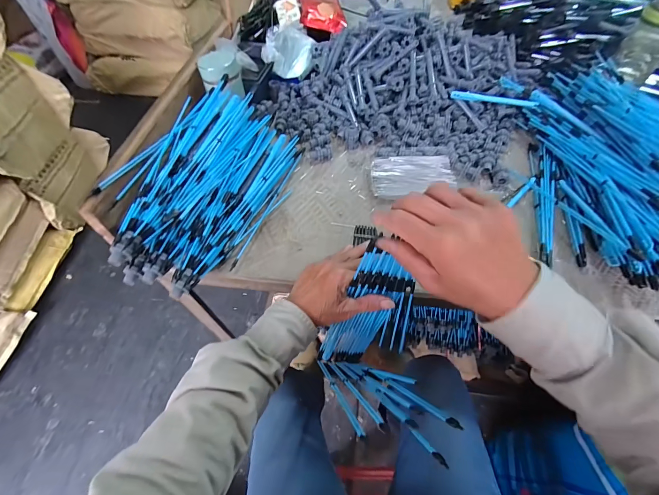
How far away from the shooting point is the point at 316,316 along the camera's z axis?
0.355m

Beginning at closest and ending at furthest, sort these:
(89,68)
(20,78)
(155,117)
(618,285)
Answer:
1. (618,285)
2. (155,117)
3. (20,78)
4. (89,68)

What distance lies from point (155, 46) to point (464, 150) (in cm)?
180.6

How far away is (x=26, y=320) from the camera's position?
3.621ft

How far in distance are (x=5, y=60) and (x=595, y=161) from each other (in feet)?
5.299

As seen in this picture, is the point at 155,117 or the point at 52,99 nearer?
the point at 155,117

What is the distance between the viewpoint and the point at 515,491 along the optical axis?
2.598 ft

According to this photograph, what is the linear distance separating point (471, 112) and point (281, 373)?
1.717 feet

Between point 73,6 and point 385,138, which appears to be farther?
point 73,6

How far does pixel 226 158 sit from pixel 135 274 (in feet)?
0.649

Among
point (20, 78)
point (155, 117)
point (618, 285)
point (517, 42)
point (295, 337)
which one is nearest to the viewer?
point (295, 337)

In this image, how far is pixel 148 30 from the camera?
153.5 cm

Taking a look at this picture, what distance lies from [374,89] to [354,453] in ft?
3.146

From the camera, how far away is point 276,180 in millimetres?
501

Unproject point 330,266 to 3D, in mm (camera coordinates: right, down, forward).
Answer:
(1, 22, 374)

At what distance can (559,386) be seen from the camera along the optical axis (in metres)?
0.232

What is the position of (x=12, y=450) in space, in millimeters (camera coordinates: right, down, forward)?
(-942, 603, 928)

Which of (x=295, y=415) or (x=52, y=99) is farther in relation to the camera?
(x=52, y=99)

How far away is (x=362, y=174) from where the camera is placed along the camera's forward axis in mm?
520

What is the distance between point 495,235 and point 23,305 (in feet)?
5.042

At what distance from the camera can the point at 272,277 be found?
0.415 metres

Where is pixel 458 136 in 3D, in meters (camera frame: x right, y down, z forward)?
(0.220, -0.190, 0.536)

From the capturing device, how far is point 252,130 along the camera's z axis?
1.583ft
